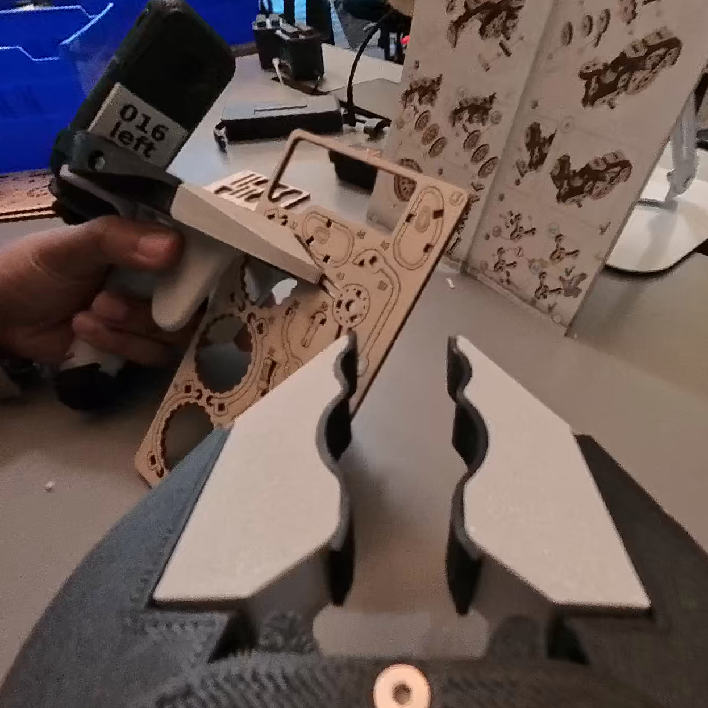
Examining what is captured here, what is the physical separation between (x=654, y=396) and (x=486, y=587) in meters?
0.198

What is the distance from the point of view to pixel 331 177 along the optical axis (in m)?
0.443

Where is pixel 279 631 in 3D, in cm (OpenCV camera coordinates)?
(-0.9, 3.6, 5.8)

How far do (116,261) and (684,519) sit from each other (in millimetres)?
266

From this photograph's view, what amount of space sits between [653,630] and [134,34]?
0.983 ft

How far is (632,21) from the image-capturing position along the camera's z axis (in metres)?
0.206

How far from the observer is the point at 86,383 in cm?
24.4

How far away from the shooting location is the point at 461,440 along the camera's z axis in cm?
10.6

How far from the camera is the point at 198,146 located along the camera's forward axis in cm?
52.9

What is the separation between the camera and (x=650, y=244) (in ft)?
1.009

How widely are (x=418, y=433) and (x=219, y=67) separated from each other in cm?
22.0

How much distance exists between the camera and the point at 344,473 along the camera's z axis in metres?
0.207

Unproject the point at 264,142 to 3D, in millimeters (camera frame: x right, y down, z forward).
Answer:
(-90, -225, 523)

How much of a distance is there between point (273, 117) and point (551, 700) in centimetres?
55.9

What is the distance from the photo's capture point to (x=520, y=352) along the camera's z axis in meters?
0.249

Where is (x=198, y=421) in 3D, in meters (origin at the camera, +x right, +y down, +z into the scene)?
(-0.072, 0.034, 0.229)

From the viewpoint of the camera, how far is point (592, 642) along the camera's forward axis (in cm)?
5.3
